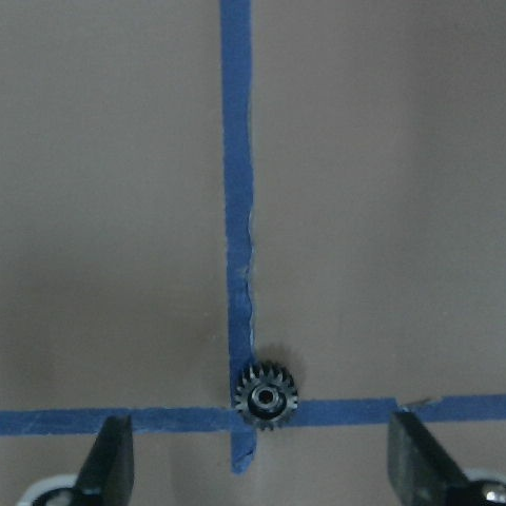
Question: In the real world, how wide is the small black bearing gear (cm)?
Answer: 2.2 centimeters

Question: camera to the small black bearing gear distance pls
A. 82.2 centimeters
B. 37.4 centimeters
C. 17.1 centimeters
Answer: C

